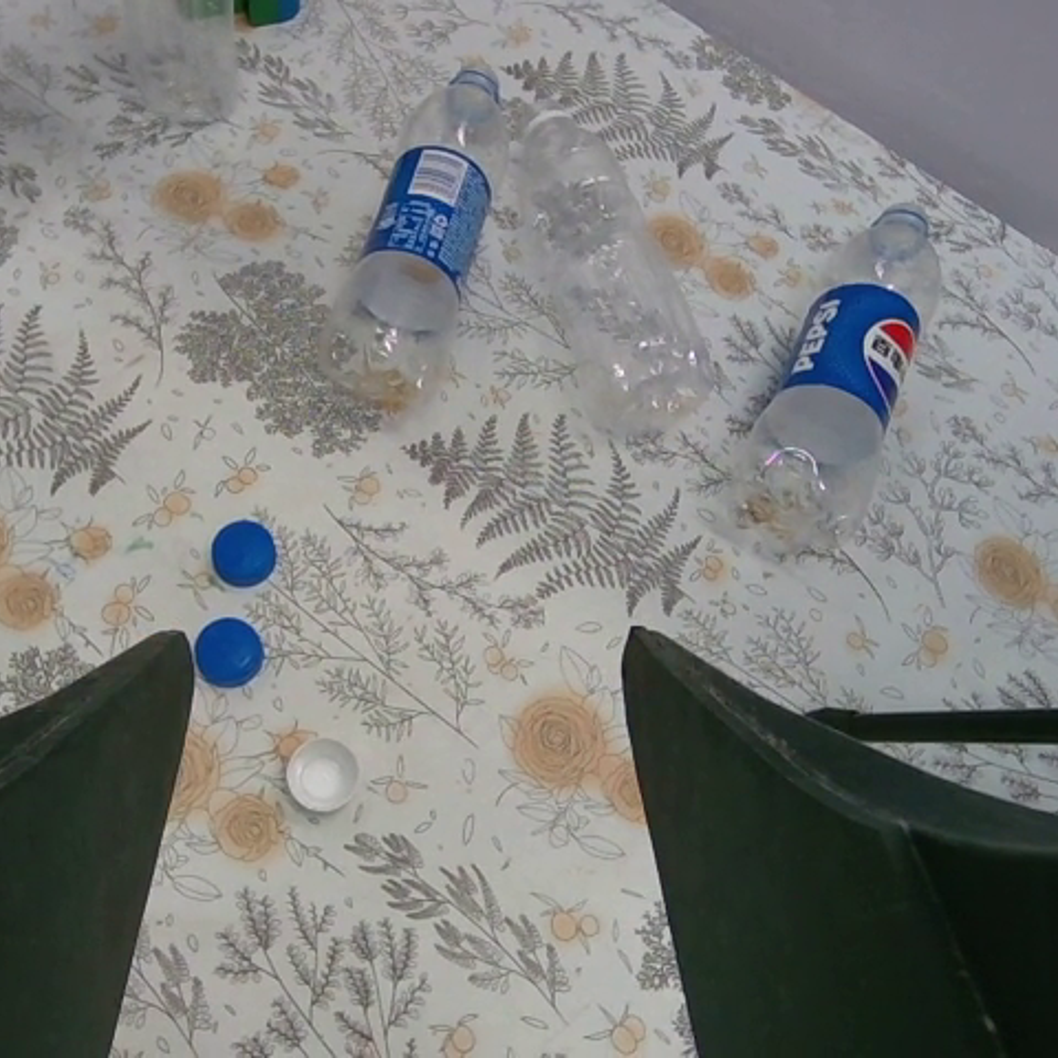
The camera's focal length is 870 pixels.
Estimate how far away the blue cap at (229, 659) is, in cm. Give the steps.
Actual size ≈ 3.1 cm
Edges: (229, 618), (229, 688)
Size in pixels = 688 - 618 = 70 px
Distance = focal length * actual size / size in pixels = 870 * 3.1 / 70 = 38.5 cm
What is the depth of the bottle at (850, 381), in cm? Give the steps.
Actual size ≈ 5.2 cm
Edges: (791, 362), (896, 397)
Size in pixels = sqrt((896 - 791)^2 + (397 - 362)^2) = 111 px
Distance = focal length * actual size / size in pixels = 870 * 5.2 / 111 = 40.8 cm
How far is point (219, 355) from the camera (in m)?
0.459
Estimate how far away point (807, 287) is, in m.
0.518
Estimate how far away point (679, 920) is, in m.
0.119
